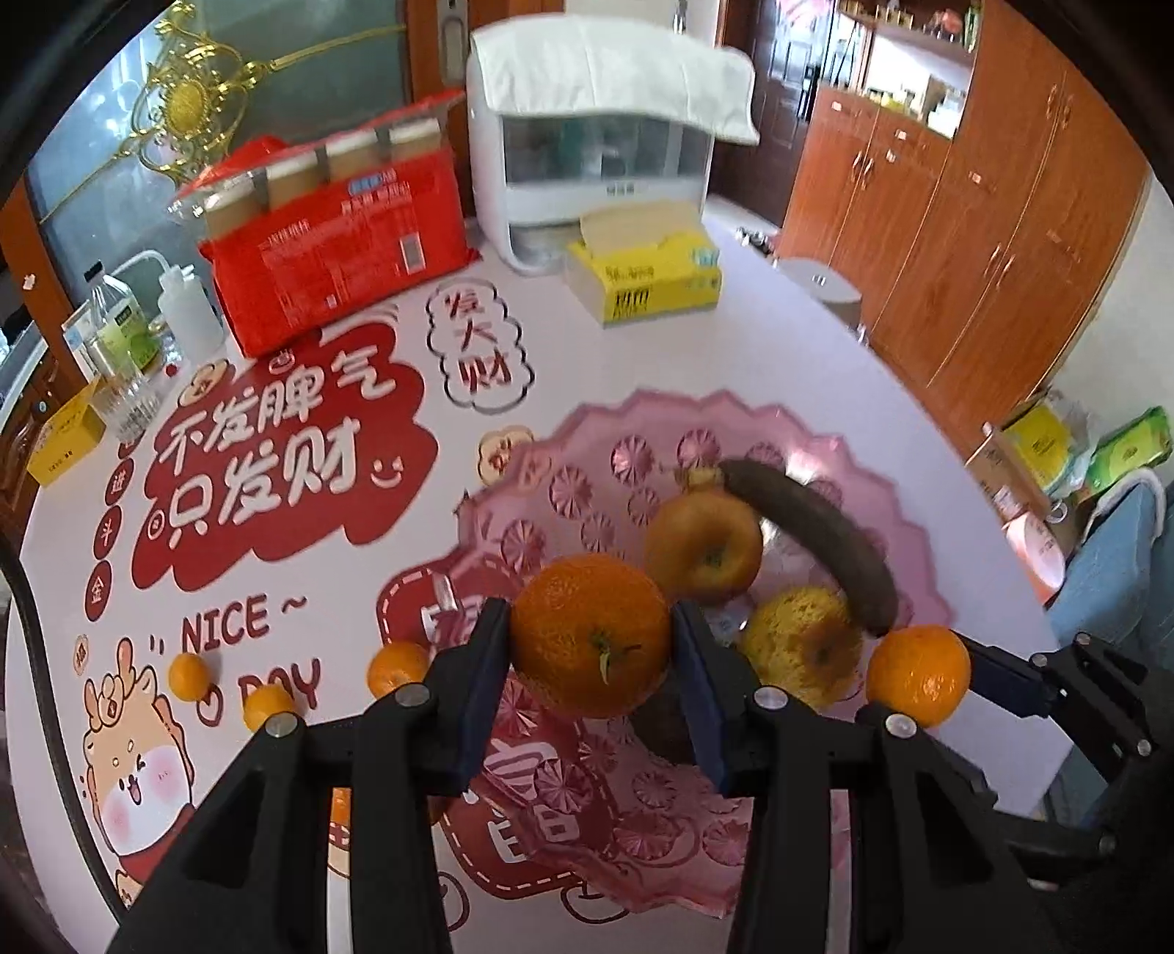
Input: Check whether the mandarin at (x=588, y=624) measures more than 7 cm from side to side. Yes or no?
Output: no
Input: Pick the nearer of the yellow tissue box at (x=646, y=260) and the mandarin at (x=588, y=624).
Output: The mandarin is in front.
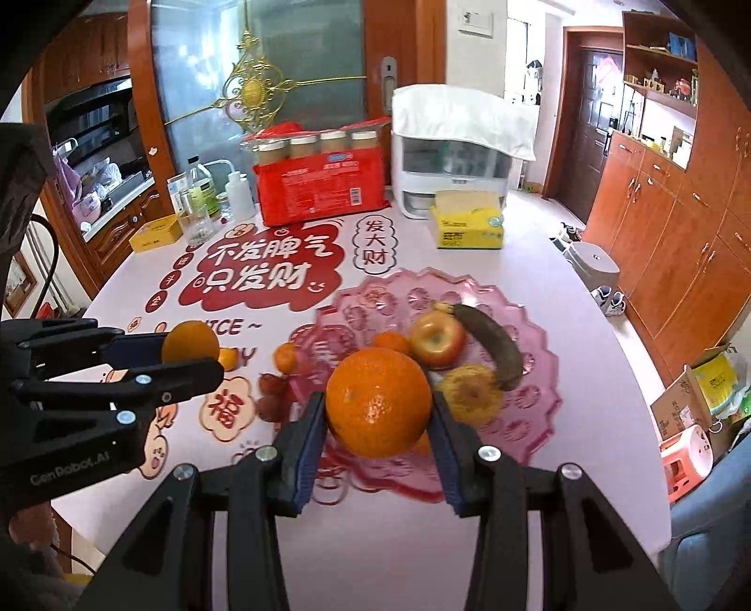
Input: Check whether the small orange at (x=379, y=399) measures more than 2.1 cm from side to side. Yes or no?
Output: yes
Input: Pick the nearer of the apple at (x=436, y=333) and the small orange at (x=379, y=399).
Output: The small orange is in front.
